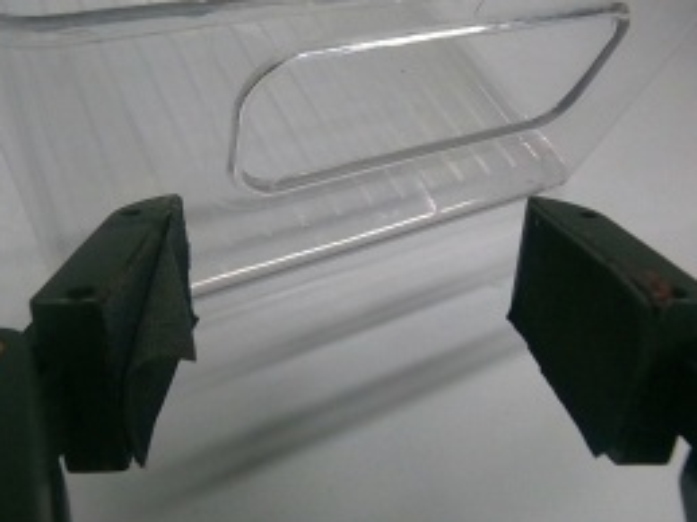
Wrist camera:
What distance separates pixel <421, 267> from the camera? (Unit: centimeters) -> Close to 16.4 centimeters.
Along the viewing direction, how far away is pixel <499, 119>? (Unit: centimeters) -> Its depth is about 20.2 centimeters.
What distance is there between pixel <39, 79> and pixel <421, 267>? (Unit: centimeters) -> My estimate is 12.2 centimeters.
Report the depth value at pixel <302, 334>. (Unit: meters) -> Roughly 0.145 meters from the viewpoint.
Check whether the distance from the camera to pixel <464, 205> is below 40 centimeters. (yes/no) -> yes
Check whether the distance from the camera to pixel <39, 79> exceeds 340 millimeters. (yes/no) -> no
